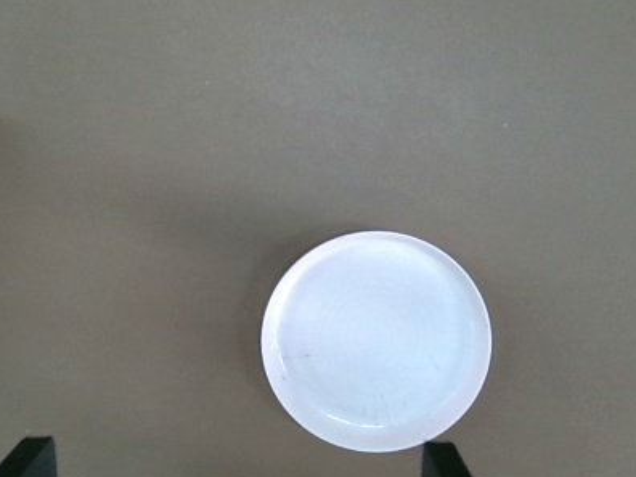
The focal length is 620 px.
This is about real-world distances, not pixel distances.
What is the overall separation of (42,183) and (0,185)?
0.123 ft

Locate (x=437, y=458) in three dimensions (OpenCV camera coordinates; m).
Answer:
(0.026, 0.049, 0.140)

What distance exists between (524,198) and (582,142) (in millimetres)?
61

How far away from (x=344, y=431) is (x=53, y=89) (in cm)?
37.4

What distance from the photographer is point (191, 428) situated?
0.54 metres

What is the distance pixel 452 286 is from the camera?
49.8 centimetres

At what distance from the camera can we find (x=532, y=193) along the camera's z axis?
0.50m

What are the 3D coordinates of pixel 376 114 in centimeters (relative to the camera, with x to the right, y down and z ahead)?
(4.6, -9.8, 49.6)

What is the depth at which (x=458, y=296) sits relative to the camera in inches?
19.63

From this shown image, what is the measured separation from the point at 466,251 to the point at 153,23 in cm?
31.3

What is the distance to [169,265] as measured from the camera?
51.9 centimetres

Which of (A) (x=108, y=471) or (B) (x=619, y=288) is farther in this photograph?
(A) (x=108, y=471)

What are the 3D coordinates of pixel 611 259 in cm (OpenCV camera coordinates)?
(23.3, 1.7, 50.5)

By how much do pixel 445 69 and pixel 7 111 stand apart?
0.36m

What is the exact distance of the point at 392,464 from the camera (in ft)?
1.76

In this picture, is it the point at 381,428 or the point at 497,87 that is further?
the point at 381,428

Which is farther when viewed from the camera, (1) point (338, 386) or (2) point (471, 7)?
(1) point (338, 386)

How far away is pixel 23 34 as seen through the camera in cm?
49.7

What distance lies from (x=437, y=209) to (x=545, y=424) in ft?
0.66

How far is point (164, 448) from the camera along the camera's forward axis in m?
0.54

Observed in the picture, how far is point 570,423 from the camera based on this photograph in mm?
524
